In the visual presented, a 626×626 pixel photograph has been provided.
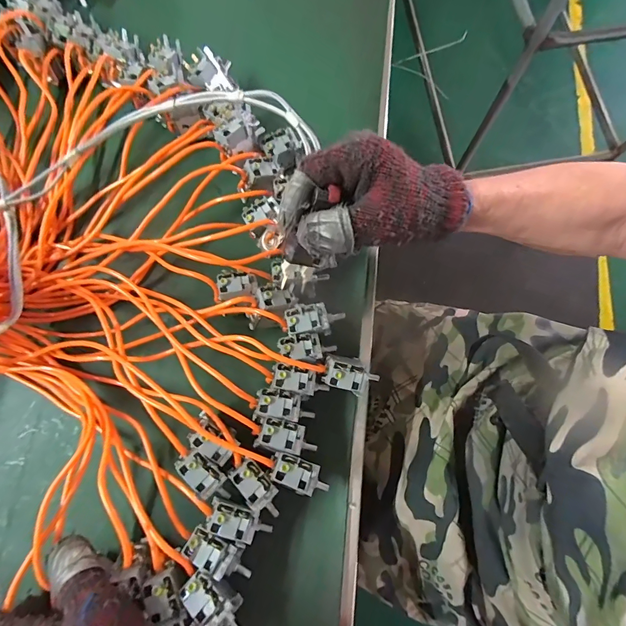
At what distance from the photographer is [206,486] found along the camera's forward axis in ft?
0.989

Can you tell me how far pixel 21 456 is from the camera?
345 millimetres

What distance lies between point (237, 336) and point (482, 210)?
23.1 cm

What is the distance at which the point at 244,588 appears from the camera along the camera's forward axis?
1.029ft

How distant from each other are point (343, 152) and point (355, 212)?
0.042 metres

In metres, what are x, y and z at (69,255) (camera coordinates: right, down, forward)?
(-0.251, -0.059, 0.374)

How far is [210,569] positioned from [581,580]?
0.256 m

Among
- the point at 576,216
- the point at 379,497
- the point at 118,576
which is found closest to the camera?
the point at 118,576

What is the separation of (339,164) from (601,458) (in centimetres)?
25.1

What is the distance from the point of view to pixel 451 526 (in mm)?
355

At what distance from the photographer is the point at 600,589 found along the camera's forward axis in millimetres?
217

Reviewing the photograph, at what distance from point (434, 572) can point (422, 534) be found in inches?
1.46

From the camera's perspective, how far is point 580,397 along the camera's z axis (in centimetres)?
26.1

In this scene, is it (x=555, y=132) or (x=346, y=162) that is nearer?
(x=346, y=162)

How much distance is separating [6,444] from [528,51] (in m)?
1.023

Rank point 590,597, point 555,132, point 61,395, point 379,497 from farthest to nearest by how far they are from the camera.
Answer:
1. point 555,132
2. point 379,497
3. point 61,395
4. point 590,597

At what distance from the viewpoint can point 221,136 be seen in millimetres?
361

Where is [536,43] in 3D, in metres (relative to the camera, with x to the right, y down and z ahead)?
(0.425, -0.513, 0.691)

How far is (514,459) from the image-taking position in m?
0.356

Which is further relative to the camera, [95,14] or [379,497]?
[95,14]

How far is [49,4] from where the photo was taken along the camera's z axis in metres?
0.413

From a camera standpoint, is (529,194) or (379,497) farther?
(379,497)

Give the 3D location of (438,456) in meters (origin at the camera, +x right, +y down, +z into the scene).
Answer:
(0.128, 0.146, 0.371)
